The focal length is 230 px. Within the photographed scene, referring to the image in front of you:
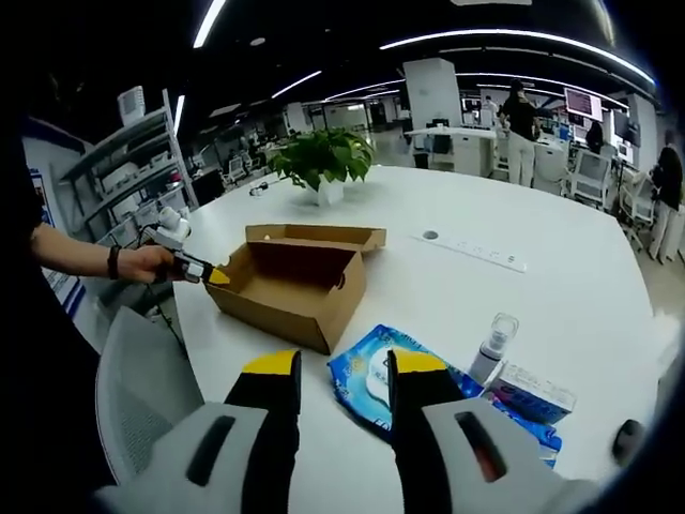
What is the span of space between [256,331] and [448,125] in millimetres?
5575

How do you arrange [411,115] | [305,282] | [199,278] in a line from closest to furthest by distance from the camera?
[199,278] → [305,282] → [411,115]

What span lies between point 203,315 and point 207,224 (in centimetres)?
79.8

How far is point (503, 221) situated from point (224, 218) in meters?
1.198

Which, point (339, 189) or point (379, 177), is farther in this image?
point (379, 177)

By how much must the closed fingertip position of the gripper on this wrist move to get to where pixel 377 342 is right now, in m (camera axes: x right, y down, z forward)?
(0.034, 0.066, 0.160)

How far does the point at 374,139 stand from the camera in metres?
5.212

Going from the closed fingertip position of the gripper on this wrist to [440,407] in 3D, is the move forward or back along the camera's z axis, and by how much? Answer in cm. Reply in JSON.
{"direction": "back", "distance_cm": 7.2}

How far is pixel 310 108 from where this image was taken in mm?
5352

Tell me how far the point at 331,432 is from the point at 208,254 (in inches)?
29.04

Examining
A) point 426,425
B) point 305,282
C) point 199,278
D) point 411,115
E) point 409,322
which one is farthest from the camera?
point 411,115

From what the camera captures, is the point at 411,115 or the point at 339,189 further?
the point at 411,115

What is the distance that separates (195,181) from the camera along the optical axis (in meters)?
2.310

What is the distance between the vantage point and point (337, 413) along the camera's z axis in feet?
0.780

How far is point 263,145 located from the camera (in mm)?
5441

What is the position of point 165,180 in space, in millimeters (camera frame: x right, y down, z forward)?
(-2984, -1215, 2757)

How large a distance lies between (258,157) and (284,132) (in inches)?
41.69

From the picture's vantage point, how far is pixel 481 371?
19.0 centimetres

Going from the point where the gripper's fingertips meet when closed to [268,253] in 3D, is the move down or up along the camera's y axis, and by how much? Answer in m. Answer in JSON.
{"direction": "up", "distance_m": 0.055}

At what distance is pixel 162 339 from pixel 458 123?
19.420 ft

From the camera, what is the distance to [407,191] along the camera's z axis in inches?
32.49

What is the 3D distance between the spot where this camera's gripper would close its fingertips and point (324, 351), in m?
0.218

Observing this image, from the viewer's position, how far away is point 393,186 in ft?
2.921

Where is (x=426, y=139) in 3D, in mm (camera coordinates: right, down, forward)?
(1719, -2353, 4043)

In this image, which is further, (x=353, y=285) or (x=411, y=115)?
(x=411, y=115)

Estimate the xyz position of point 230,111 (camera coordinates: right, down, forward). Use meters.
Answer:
(-3.041, -3.798, 4.640)

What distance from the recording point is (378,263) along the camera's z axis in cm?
48.8
